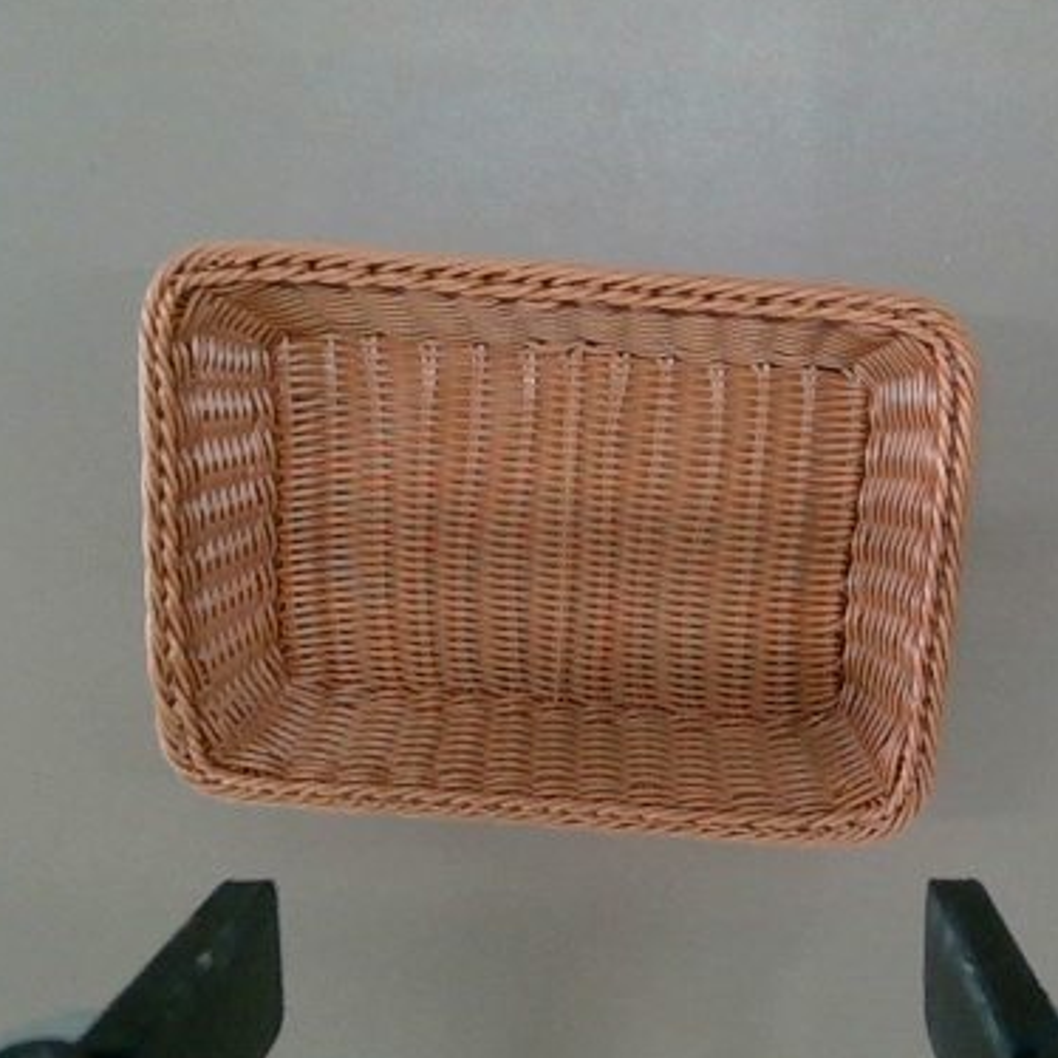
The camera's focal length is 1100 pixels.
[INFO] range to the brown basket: 517mm
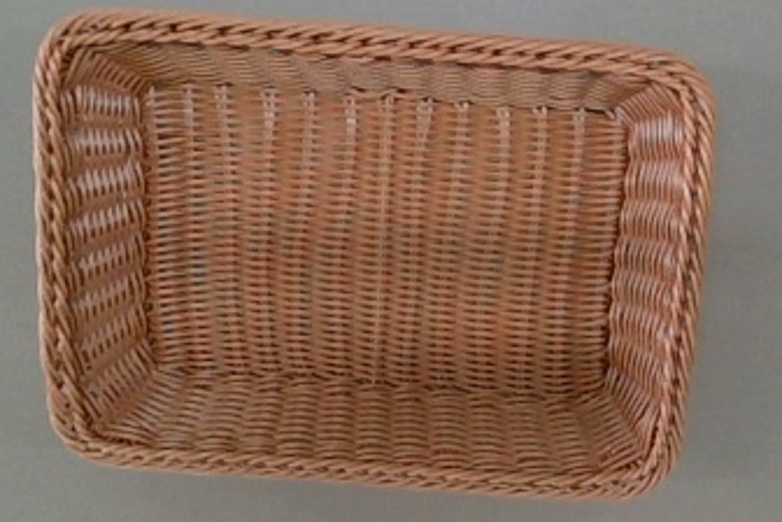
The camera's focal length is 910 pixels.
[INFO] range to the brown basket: 521mm
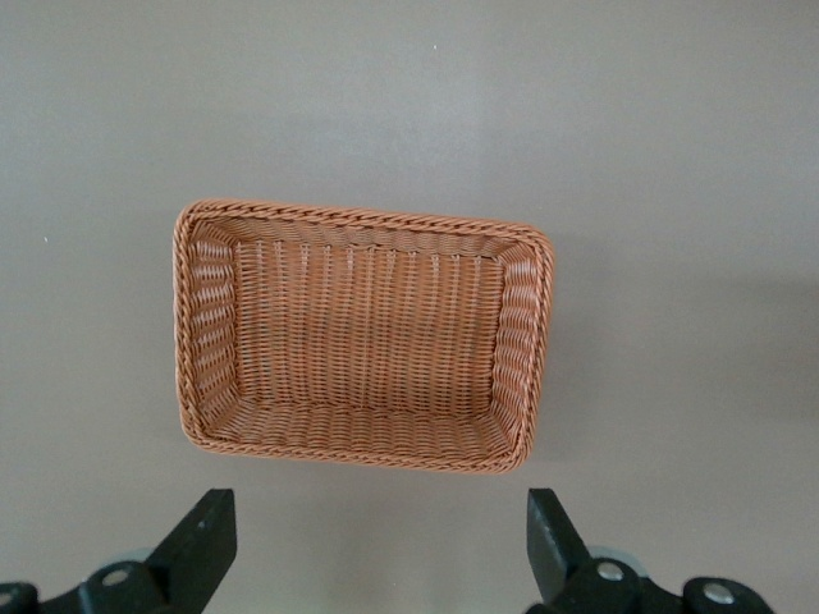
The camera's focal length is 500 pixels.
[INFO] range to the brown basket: 513mm
